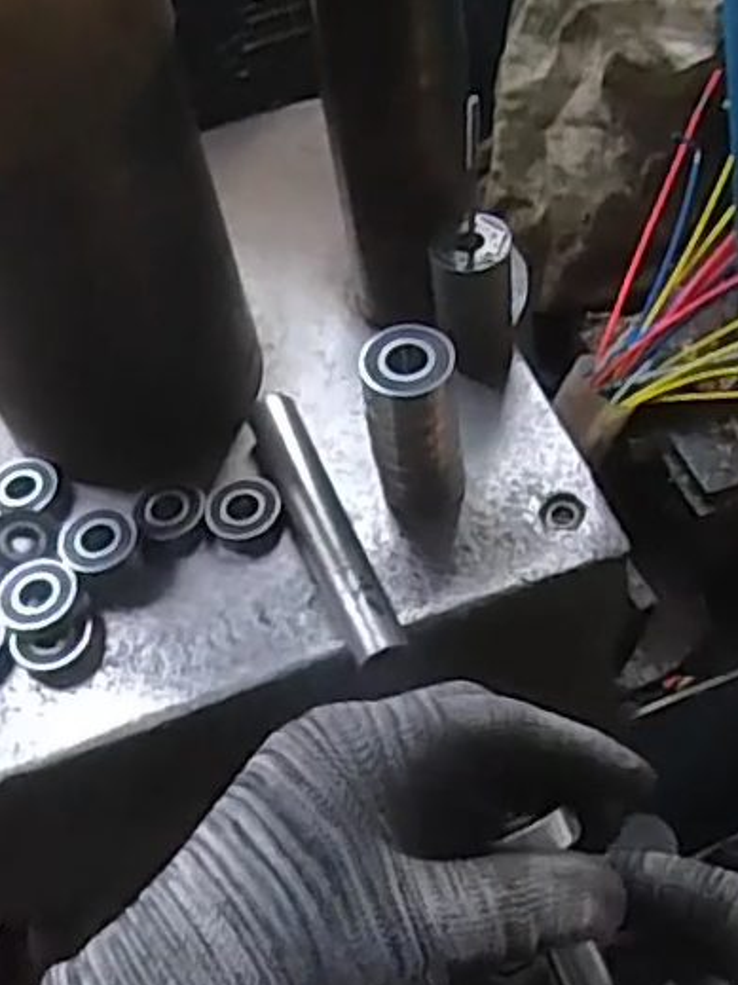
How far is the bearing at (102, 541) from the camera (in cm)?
50.4
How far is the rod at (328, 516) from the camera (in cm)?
51.2
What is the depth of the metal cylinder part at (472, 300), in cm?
54.0
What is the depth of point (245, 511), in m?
0.512
